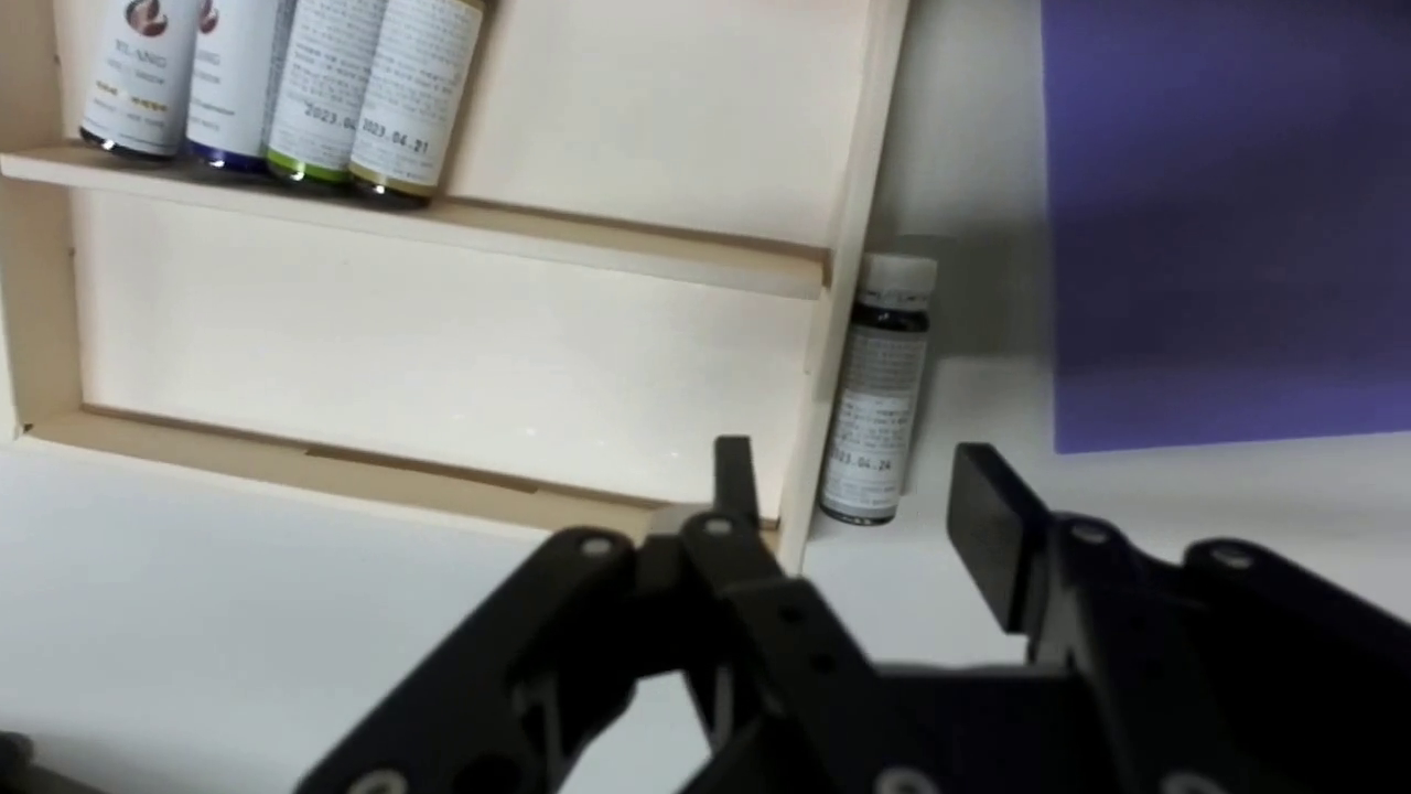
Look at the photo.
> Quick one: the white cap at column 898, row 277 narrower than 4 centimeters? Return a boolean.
True
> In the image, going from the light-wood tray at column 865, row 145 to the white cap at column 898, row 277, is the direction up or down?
down
